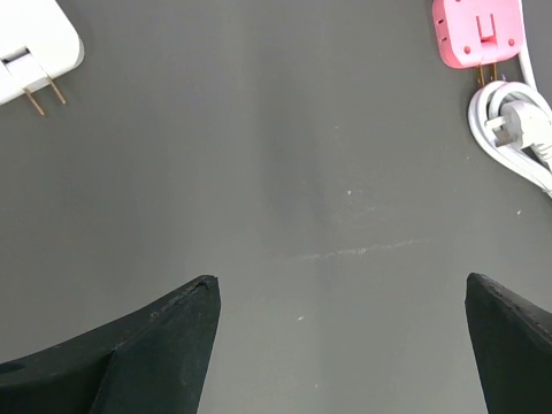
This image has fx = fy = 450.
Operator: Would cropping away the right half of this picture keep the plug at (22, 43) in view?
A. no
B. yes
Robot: B
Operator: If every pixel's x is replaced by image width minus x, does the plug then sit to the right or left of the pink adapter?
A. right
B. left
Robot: A
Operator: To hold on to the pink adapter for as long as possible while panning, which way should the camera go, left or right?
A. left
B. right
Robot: B
